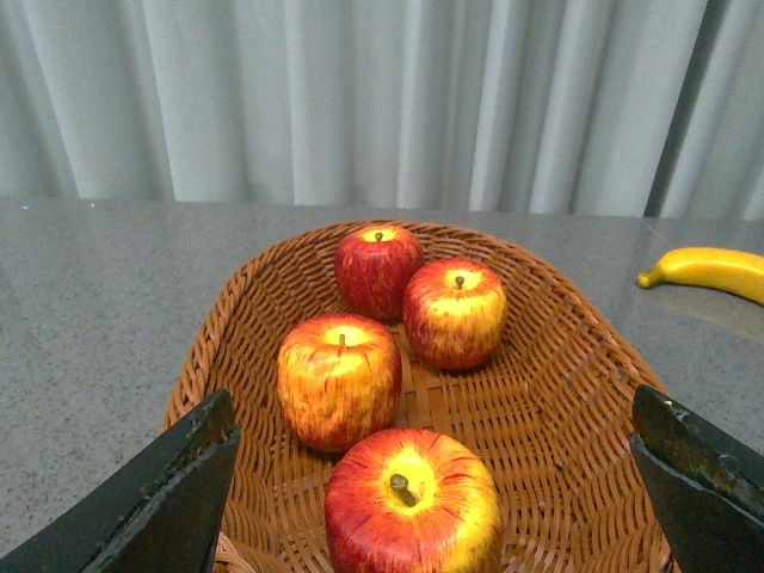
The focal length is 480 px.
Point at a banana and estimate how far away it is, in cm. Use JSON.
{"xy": [725, 269], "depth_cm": 45.4}
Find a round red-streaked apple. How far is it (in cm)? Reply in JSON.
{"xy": [412, 500], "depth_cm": 17.1}
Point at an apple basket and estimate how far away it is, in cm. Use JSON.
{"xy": [542, 412], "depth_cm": 29.6}
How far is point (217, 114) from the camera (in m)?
0.609
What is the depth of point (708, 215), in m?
0.673
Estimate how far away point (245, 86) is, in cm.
61.7
